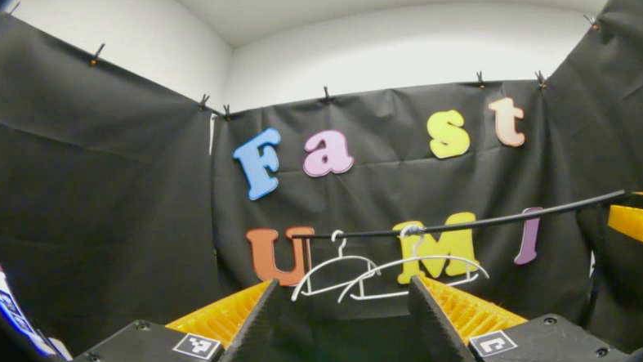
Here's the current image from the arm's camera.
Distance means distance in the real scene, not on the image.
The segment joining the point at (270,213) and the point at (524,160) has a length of 110.9cm.
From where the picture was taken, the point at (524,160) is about 80.9cm away.
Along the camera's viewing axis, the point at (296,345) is 94.4cm out.
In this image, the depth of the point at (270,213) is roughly 112.1cm.
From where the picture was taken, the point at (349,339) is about 87.0cm away.
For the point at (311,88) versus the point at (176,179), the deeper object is the point at (311,88).
